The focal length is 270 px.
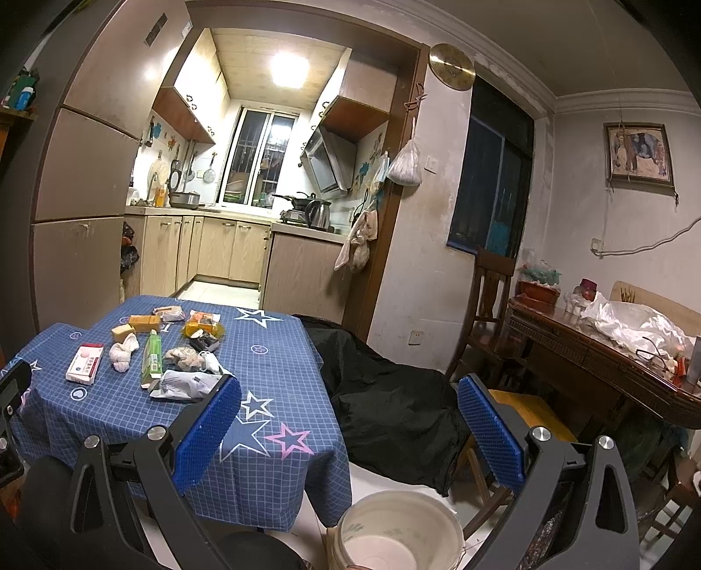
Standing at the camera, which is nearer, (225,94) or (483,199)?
(483,199)

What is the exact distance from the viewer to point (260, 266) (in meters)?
2.862

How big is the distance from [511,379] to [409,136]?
1474mm

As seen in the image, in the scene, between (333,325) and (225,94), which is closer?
(333,325)

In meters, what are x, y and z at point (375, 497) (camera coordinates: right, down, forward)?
(0.053, 0.414, 0.454)

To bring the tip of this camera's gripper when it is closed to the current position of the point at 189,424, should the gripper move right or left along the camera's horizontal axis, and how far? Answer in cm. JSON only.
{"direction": "left", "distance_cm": 5.9}

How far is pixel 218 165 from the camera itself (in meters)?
2.728

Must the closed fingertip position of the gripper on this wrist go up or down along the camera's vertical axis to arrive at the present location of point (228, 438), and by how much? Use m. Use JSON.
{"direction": "down", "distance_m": 0.163}

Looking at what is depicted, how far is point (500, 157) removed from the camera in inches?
59.73

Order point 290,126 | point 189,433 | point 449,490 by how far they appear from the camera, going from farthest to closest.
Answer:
point 290,126, point 449,490, point 189,433

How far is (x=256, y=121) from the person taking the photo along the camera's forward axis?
9.065ft

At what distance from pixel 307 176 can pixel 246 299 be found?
174.0 cm

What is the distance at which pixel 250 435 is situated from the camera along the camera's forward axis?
0.343m

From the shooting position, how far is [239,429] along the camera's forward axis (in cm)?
34.6

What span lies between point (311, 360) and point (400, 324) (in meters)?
0.966

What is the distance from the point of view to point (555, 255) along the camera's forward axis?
5.180 ft

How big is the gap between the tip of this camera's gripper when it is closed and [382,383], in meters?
1.221

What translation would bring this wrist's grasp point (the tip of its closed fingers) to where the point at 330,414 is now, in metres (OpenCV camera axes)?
(-0.036, 0.165, 0.317)

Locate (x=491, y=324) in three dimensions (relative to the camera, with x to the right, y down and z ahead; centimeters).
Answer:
(100.4, 17.6, 172.0)

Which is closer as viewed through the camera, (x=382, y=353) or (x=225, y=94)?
(x=382, y=353)

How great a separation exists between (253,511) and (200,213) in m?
2.761

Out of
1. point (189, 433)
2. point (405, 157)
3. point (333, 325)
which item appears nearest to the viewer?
point (189, 433)

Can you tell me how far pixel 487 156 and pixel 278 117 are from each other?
2686 mm

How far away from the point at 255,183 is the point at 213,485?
340.0 cm

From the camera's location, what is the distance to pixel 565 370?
62.7 cm

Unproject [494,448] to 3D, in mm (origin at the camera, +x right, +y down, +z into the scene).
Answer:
(53, 55, 78)

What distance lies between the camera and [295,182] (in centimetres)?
312.4
